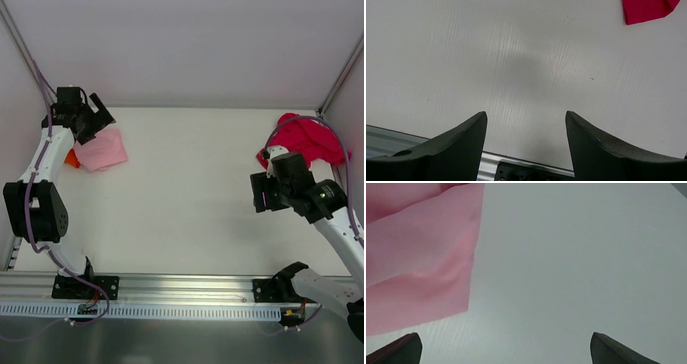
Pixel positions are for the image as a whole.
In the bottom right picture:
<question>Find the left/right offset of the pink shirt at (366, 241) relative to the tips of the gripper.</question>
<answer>From here, 8.9 cm to the left.</answer>
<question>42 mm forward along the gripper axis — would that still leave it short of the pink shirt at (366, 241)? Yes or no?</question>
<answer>Yes</answer>
